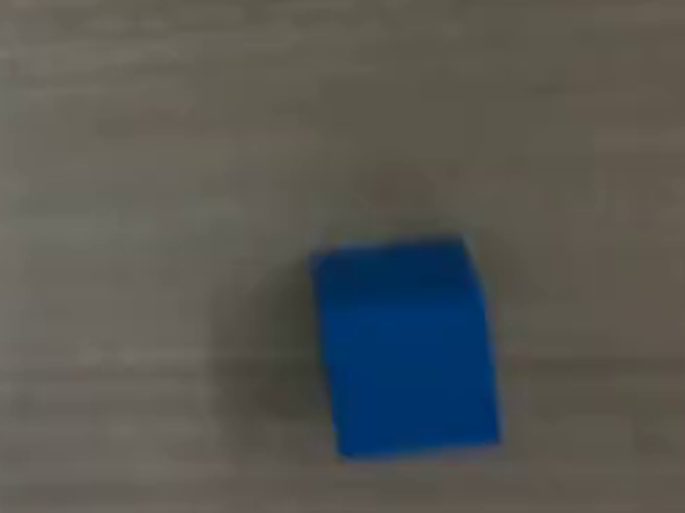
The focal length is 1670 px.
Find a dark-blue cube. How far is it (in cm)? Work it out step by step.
Position in the image: (406, 344)
Edges: (393, 244), (419, 451)
Apparent size = √((419 − 393)² + (451 − 244)²) = 209 px
True size ≈ 3.5 cm
Depth = focal length × true size ÷ apparent size = 1670 × 3.5 ÷ 209 = 28.0 cm
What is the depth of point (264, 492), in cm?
29.0
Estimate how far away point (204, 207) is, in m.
0.282
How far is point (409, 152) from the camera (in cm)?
28.0
